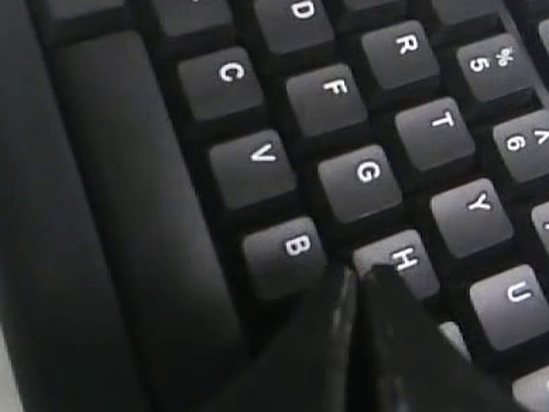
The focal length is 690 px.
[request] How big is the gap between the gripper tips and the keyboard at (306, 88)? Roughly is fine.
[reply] about 54 mm
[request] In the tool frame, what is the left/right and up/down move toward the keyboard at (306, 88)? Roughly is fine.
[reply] left 9 mm, up 37 mm
